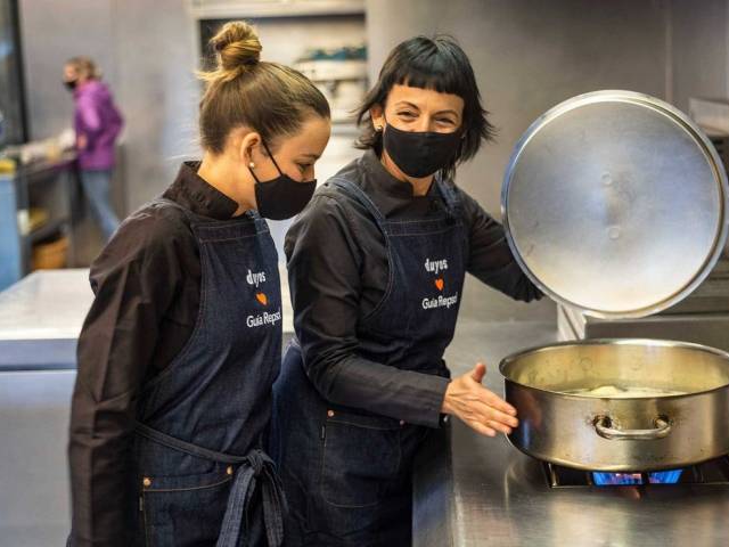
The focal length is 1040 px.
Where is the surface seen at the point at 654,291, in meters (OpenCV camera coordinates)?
(0.47, 0.03, 1.69)

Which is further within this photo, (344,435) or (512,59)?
(512,59)

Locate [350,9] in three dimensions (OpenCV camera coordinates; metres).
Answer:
(-0.09, -1.58, 6.27)

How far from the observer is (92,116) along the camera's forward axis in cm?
688

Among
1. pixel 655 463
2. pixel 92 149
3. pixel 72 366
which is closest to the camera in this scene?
pixel 655 463

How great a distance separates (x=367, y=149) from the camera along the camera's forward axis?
178cm

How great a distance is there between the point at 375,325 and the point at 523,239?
0.28 metres

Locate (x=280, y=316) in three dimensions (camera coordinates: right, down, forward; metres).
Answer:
(-0.13, 0.07, 1.63)

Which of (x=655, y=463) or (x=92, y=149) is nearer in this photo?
(x=655, y=463)

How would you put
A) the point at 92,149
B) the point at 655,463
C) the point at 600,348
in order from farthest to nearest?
the point at 92,149 → the point at 600,348 → the point at 655,463

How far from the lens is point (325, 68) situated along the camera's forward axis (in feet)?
19.6

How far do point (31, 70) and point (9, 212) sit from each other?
2.11 m

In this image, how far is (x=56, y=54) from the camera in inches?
297

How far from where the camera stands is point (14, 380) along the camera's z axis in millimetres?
2228

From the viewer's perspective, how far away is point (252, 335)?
1552mm

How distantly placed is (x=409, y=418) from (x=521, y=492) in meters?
0.21

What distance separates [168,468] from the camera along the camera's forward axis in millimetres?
1523

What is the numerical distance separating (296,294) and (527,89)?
1.12m

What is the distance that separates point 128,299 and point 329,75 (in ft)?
15.5

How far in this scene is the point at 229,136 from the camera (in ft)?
5.00

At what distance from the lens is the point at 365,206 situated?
1705mm

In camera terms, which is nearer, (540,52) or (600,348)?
(600,348)

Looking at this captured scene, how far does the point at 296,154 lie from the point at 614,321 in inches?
26.5
